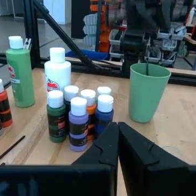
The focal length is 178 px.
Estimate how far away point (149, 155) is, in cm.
6.4
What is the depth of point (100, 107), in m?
0.303
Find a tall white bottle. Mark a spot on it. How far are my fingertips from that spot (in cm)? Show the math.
Where the fingertips would meet: at (116, 129), depth ≈ 10.9 cm
Tall white bottle: at (57, 73), depth ≈ 32.0 cm
Forward = object depth - fingertip depth = 32.0 - 10.9 = 21.1 cm
Right of the fingertips ≈ -8.5 cm
Down from the fingertips ≈ -6.5 cm
Distance = √(forward² + right² + down²) = √(21.1² + (-8.5)² + (-6.5)²) = 23.7 cm
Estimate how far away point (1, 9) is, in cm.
492.3
